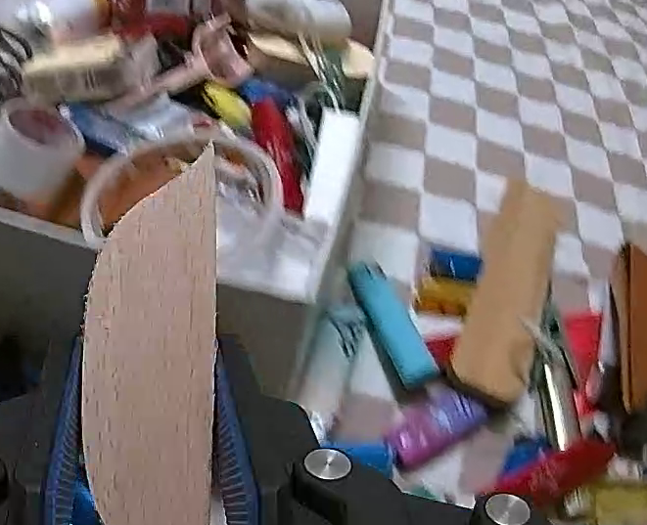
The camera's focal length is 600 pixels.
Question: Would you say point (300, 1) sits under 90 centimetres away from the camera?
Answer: Yes.

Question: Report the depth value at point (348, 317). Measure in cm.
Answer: Maybe 31.8 centimetres.

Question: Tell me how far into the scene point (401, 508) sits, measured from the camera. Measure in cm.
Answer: The camera is 7.4 centimetres from point (401, 508).

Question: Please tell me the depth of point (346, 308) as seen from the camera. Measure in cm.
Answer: 32.2 centimetres or so.

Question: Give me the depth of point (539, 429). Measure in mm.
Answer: That's 301 millimetres.

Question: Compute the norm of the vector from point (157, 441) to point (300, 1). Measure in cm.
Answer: 34.6 centimetres

